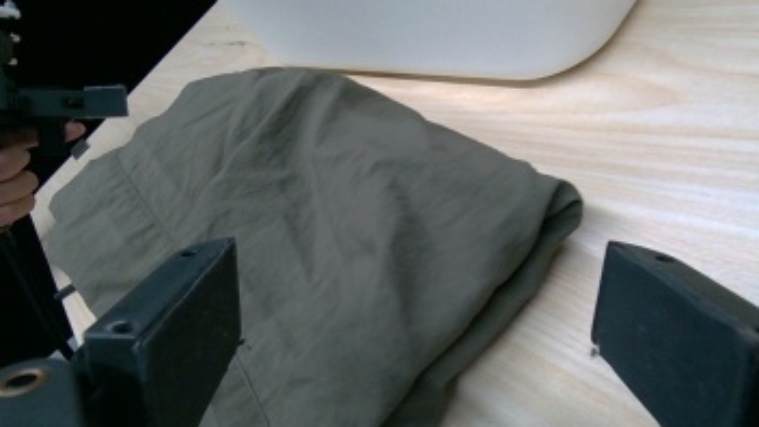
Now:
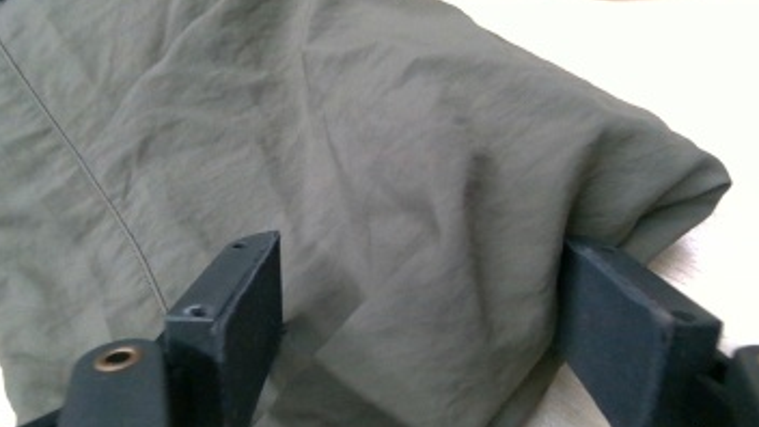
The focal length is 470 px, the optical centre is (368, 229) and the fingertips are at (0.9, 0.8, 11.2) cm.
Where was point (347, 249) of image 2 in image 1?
[341, 284]
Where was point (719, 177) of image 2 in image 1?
[572, 196]
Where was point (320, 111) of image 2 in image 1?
[323, 192]
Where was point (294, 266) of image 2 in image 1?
[306, 298]
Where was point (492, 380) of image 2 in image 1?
[415, 353]
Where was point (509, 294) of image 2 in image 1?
[428, 299]
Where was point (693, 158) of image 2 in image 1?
[552, 185]
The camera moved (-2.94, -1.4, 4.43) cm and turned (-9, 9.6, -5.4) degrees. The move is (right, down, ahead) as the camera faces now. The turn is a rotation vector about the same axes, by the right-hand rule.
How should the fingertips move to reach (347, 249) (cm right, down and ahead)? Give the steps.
Match in image 1: (341, 284)
Lens distortion: small
With the camera's turn undone = (341, 284) rotated by (9, -9.6, 5.4) degrees = (259, 204)
Parallax in x = 259 - 347 = -88 px
Pixels from centre = 259 - 368 = -109 px
Depth = (focal length * move right - pixels from centre * move ahead) / parallax = (470 * (-2.94) - (-109) * 4.43) / (-88) = (-1381.8 - (-482.87)) / (-88) = -898.93 / (-88) = 10.2 cm
Right of the camera = (x - centre x) * depth / focal length = (347 - 368) * 10.2 / 470 = -0.5 cm
Down from the camera = (y - centre y) * depth / focal length = (249 - 229) * 10.2 / 470 = 0.4 cm
Offset = (right, down, depth) - fingertips = (-0.5, 0.4, 10.2) - (0.9, 0.8, 11.2) = (-1.4, -0.4, -1.0) cm
Between the fingers? yes
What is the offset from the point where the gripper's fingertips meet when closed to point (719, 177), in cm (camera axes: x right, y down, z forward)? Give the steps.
Match in image 1: (572, 196)
Lens distortion: small
With the camera's turn undone = (572, 196) rotated by (9, -9.6, 5.4) degrees = (492, 140)
Parallax in x = 492 - 719 = -227 px
Pixels from centre = 492 - 368 = 124 px
Depth = (focal length * move right - pixels from centre * move ahead) / parallax = (470 * (-2.94) - 124 * 4.43) / (-227) = (-1381.8 - 549.32) / (-227) = -1931.12 / (-227) = 8.5 cm
Right of the camera = (x - centre x) * depth / focal length = (719 - 368) * 8.5 / 470 = 6.3 cm
Down from the camera = (y - centre y) * depth / focal length = (177 - 229) * 8.5 / 470 = -0.9 cm
Offset = (right, down, depth) - fingertips = (6.3, -0.9, 8.5) - (0.9, 0.8, 11.2) = (5.4, -1.7, -2.7) cm
Between the fingers? no
